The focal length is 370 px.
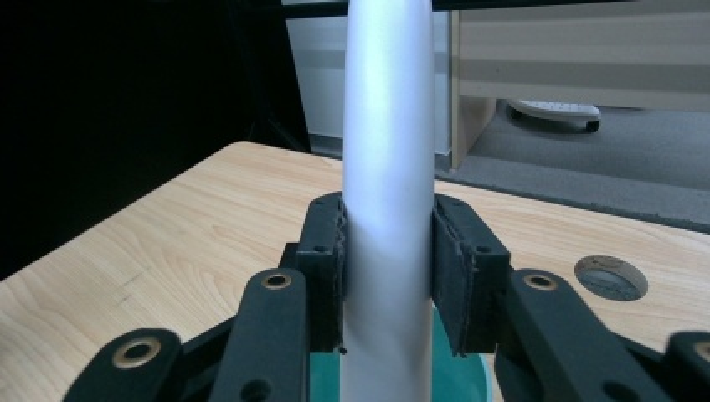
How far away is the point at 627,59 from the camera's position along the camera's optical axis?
1008 mm

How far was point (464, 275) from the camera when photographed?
75 millimetres

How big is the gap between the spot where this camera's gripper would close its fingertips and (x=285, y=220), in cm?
32.1

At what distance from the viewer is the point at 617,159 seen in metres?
1.384

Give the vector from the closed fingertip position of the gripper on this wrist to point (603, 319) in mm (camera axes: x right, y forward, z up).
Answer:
(175, 154, -81)

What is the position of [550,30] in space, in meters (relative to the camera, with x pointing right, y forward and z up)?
(0.578, 1.067, 0.501)

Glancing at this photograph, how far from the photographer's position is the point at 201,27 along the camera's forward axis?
3.779 ft

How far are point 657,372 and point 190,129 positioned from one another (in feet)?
4.318

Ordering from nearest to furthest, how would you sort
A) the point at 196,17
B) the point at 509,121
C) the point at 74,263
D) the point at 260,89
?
the point at 74,263 → the point at 196,17 → the point at 260,89 → the point at 509,121

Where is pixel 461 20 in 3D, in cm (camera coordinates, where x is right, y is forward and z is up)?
(34.8, 118.0, 58.5)

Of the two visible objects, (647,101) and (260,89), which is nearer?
(647,101)

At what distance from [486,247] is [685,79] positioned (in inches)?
50.46

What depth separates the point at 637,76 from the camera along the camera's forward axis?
1.016 meters

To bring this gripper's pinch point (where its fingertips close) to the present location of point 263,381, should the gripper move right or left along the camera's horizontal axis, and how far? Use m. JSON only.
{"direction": "left", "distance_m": 0.021}

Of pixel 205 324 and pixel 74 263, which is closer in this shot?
pixel 205 324

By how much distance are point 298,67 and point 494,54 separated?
2.668ft

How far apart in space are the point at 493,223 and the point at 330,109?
134.8cm

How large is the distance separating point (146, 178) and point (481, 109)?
133.7 centimetres

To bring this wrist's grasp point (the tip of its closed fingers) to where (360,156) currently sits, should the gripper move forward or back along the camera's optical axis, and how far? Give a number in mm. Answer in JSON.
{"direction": "back", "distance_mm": 20}

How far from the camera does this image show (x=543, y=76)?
1.139 m

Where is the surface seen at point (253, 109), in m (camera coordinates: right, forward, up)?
(-0.392, 1.415, 0.354)

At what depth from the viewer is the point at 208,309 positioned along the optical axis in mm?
329

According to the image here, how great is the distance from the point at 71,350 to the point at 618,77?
133.1cm

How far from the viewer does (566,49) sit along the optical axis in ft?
3.507

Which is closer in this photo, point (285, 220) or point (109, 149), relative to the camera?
point (285, 220)

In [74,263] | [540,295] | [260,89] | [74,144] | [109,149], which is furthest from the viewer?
[260,89]

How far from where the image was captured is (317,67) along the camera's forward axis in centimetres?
154.0
